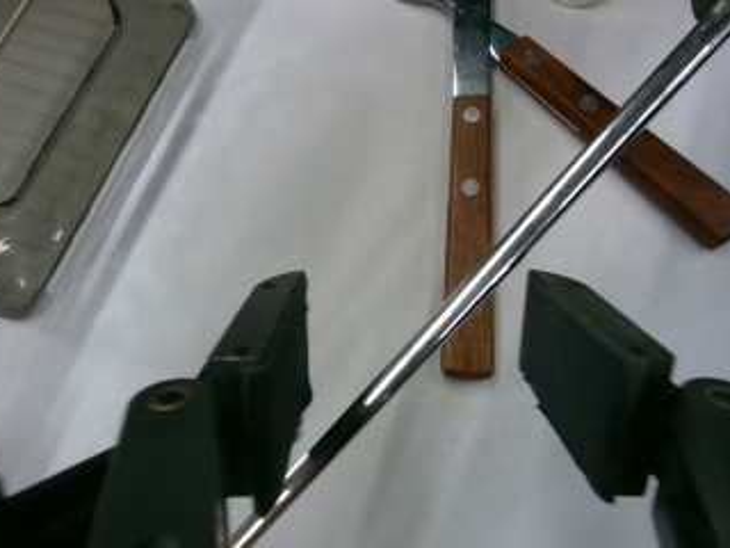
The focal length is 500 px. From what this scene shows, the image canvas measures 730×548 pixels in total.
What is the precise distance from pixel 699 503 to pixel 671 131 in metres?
0.147

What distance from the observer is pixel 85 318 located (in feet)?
0.611

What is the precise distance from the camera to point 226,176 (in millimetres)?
194

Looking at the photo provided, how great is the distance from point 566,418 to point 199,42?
0.211 m

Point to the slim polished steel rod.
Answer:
(532, 224)

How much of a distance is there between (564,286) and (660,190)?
0.089 meters

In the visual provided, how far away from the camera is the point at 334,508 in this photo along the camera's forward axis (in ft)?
0.500

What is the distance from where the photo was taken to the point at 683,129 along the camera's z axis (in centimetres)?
16.7

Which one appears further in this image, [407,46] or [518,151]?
[407,46]

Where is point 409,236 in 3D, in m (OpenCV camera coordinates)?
(0.016, -0.013, 0.174)

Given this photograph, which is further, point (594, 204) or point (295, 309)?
point (594, 204)

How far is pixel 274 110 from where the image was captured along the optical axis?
0.199 meters

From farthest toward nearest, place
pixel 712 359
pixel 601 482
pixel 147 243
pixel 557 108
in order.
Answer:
pixel 147 243 → pixel 557 108 → pixel 712 359 → pixel 601 482

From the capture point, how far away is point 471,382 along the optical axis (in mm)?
156

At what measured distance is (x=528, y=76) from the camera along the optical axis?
0.569ft

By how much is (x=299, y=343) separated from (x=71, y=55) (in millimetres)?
144

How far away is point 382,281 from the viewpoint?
17.0 cm

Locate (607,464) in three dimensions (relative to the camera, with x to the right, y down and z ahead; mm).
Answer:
(36, 28, 73)
